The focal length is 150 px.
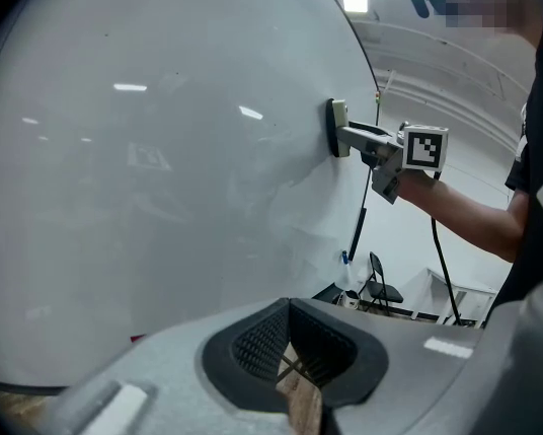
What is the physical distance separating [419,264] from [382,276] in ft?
2.582

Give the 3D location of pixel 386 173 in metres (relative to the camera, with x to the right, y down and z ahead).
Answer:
(0.204, -0.082, 0.226)

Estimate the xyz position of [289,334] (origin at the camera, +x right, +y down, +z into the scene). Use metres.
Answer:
(0.011, 0.083, 0.091)

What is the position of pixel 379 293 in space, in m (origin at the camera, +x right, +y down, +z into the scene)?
(1.147, 0.820, 1.290)

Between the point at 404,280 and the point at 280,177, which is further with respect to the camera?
the point at 404,280

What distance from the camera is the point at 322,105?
10.07 inches

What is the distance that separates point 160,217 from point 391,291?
6.890ft

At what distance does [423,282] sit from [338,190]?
230.5 centimetres

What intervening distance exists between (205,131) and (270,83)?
0.387 ft

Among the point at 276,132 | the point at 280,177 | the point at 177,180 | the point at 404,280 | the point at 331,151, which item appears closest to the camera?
the point at 177,180

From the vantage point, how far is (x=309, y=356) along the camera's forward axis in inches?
2.85

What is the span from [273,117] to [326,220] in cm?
26.7

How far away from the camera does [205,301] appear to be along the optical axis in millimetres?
179

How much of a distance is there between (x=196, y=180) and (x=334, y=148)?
272 millimetres

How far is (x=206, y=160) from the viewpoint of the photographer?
15.1 cm

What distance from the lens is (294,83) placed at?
0.197 metres

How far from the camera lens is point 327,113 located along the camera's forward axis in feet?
0.855

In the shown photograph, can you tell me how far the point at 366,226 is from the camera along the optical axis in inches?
67.27

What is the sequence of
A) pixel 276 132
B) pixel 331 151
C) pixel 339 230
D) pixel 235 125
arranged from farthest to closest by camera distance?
pixel 339 230
pixel 331 151
pixel 276 132
pixel 235 125

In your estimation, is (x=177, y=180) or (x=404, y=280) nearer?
(x=177, y=180)

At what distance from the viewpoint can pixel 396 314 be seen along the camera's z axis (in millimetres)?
1500

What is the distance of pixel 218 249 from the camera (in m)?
0.182
